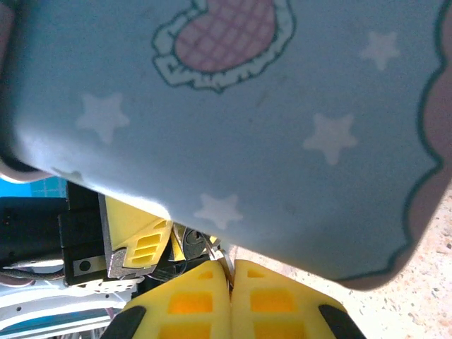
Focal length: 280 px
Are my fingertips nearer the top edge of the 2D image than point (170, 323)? Yes.
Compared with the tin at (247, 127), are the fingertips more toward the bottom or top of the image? Bottom.
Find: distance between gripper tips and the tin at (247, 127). 6.3 centimeters.
